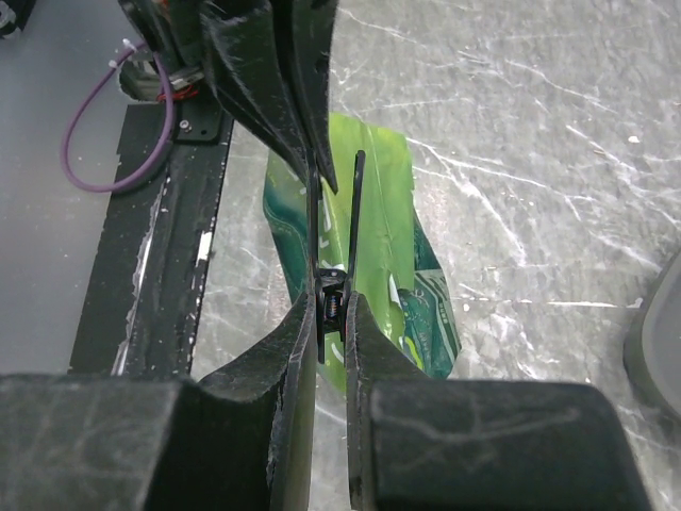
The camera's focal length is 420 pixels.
<question>how far away is the point at <383, 258> from the camera in this shot
In meters, please. Answer in JSON.</question>
<answer>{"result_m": 0.274}</answer>
<question>how far away is the point at <587, 25> from the camera in this shot
In meters, please. Answer in JSON.</question>
<answer>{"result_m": 0.484}</answer>
<question>how far away is the point at <205, 183> from the camera in this shot
In meters, please. Answer in JSON.</question>
<answer>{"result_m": 0.449}</answer>
<question>how far away is the point at <49, 150> from the camera in this shot
In meters, please. Answer in JSON.</question>
<answer>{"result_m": 0.471}</answer>
